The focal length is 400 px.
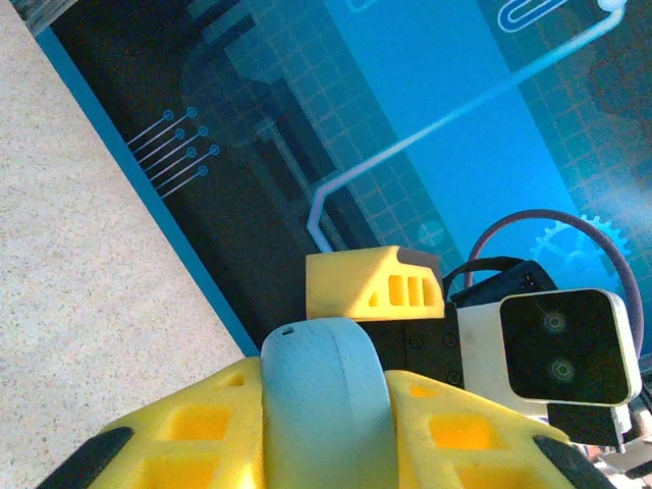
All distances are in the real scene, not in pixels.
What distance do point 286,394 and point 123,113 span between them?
2.464 feet

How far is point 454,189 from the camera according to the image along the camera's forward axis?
647 millimetres

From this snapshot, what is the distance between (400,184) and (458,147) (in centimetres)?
10.8

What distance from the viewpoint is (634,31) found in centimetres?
56.4

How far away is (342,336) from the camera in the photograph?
0.277 feet

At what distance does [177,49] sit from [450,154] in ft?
1.574

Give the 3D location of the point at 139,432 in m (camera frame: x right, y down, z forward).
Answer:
(-0.029, 0.029, 0.060)

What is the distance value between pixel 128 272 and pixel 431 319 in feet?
1.575

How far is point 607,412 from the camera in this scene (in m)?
0.142

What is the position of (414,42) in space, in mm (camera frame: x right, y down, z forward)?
(135, -309, 603)

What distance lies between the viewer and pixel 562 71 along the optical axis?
23.12 inches

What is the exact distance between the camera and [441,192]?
2.133 feet

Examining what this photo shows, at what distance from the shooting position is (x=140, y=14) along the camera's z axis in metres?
0.645

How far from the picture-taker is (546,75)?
1.939ft

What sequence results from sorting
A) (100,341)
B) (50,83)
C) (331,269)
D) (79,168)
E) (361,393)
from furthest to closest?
(50,83), (79,168), (100,341), (331,269), (361,393)

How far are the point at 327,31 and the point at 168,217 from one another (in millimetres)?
413

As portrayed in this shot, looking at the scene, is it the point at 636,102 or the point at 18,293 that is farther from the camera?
the point at 636,102

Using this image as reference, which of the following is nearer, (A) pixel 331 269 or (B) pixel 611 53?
(A) pixel 331 269

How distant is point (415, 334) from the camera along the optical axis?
17.8 centimetres

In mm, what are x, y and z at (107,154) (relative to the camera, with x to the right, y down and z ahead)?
(-345, -142, 622)

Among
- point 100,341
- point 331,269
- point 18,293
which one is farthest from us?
point 100,341

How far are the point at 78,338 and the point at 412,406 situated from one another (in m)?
0.457

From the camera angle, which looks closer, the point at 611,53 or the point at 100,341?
the point at 100,341
